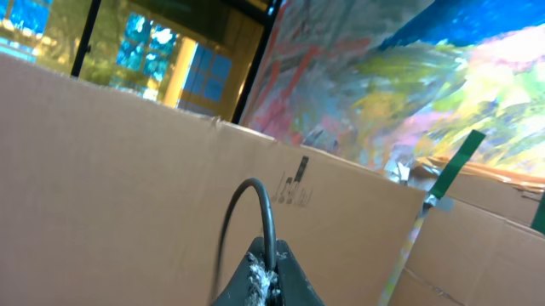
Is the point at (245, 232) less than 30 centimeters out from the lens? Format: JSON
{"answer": false}
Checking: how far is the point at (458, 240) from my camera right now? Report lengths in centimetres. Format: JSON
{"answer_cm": 91.8}
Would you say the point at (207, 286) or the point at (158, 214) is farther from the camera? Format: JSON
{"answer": "point at (207, 286)"}
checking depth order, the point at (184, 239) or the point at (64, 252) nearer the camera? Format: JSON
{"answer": "point at (64, 252)"}
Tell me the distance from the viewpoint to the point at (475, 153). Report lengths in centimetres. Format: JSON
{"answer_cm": 94.1}
